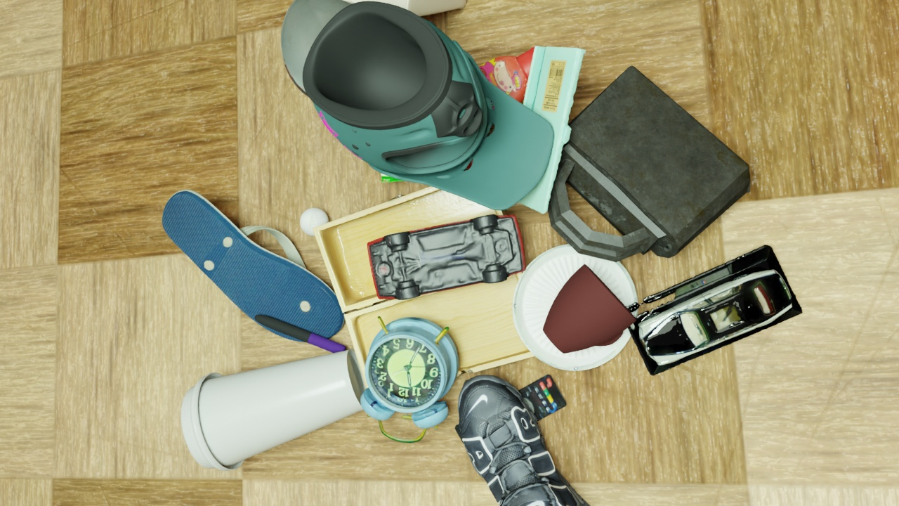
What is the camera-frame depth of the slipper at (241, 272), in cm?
90.7
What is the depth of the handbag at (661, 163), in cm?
77.1
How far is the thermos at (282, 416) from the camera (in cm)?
85.7
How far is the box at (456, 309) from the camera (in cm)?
84.5
